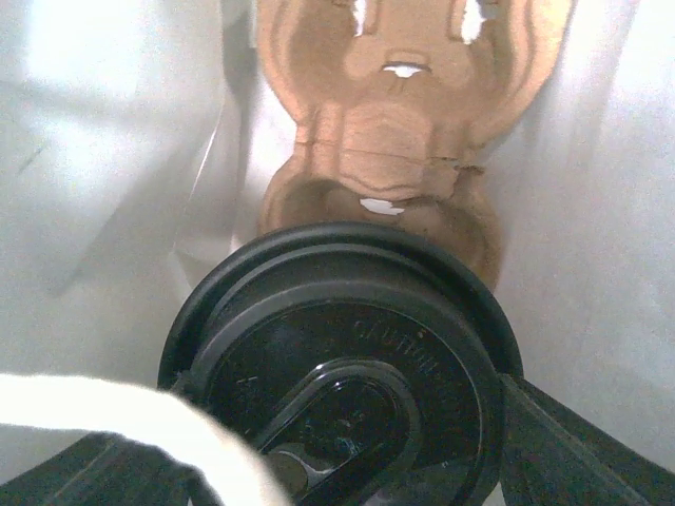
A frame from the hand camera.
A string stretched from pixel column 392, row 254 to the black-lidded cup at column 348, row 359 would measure 3 centimetres.
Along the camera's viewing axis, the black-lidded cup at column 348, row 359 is 8 centimetres out.
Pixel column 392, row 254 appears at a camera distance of 10 centimetres.
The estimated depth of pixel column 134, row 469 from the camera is 6 centimetres.
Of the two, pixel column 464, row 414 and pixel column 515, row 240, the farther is pixel column 515, row 240.
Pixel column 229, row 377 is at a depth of 8 centimetres.
